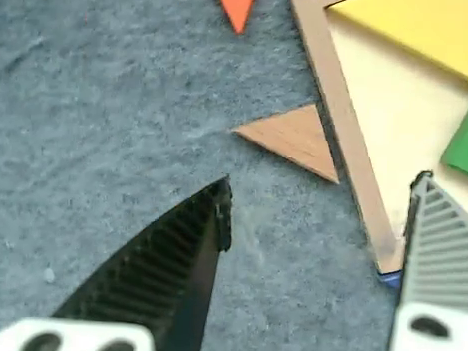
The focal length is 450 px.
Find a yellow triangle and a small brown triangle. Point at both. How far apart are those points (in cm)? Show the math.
Yellow triangle: pixel (458, 14), depth: about 17.1 cm
Small brown triangle: pixel (293, 135), depth: about 17.8 cm
Offset in the image plane: about 7.7 cm
Depth offset = 17.8 - 17.1 = 0.7 cm
Total distance = sqrt(offset in the image plane^2 + depth offset^2) = sqrt(7.7^2 + 0.7^2) = 7.7 cm
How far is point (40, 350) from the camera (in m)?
0.072
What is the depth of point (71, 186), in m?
0.193
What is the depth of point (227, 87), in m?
0.186
